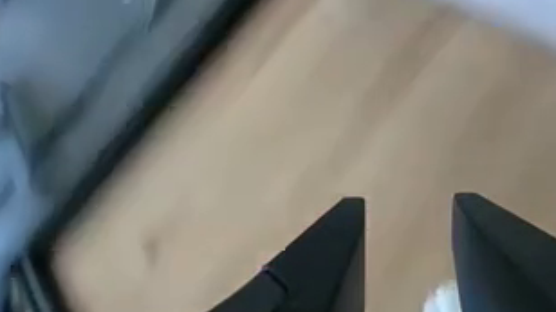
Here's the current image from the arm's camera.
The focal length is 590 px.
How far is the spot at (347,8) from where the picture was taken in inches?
17.3 in
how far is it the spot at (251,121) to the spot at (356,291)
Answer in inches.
14.6 in
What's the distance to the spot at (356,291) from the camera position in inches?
3.3 in
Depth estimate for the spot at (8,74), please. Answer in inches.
97.5 in
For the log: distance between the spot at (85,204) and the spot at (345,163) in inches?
9.9 in
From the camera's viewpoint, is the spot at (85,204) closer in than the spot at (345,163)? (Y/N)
N
